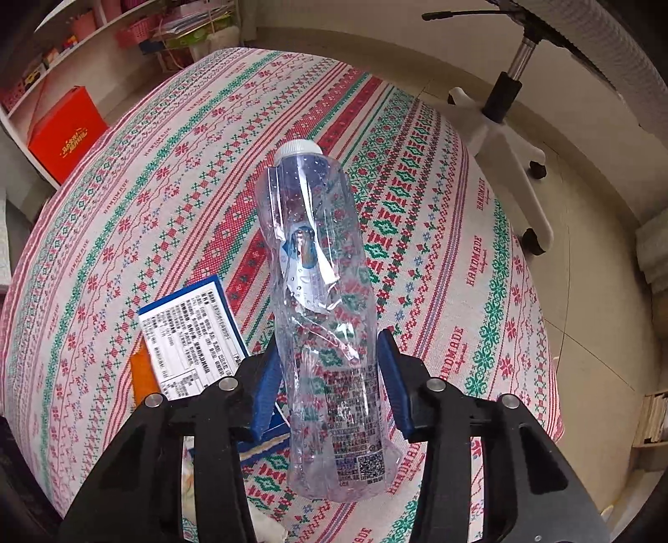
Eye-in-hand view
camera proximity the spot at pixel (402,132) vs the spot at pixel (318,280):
the spot at pixel (318,280)
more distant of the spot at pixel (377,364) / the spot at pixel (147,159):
the spot at pixel (147,159)
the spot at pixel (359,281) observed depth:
12 cm
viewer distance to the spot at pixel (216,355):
12 cm
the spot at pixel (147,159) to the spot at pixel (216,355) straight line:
21 cm
